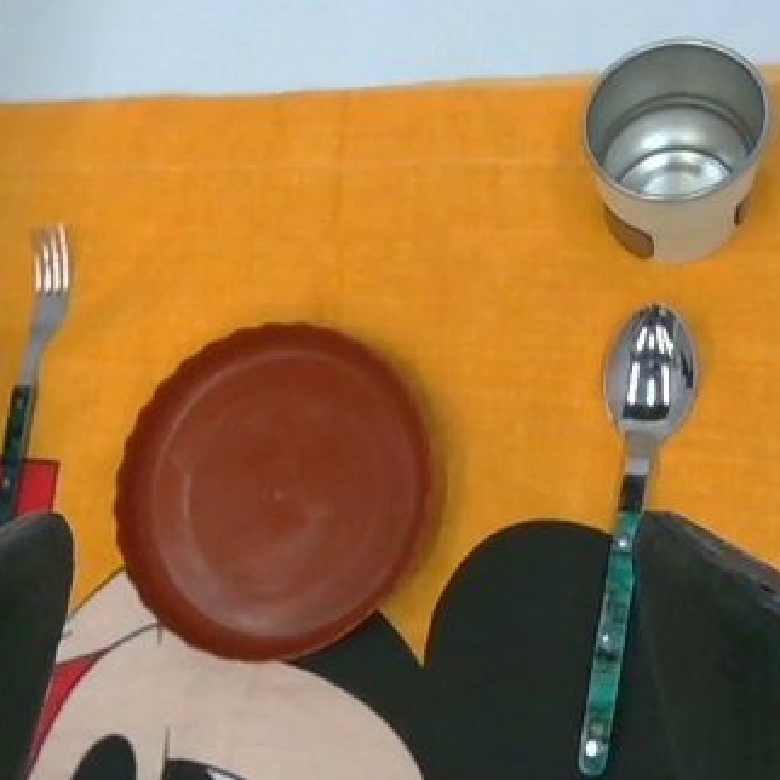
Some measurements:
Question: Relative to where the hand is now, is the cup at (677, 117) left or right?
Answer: right

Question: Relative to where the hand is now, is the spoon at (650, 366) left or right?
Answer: right

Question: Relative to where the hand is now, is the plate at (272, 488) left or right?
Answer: left

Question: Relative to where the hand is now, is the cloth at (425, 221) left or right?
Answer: right

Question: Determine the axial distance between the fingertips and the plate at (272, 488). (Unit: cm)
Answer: 20.7

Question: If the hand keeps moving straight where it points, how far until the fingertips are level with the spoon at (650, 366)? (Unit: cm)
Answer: 21.3

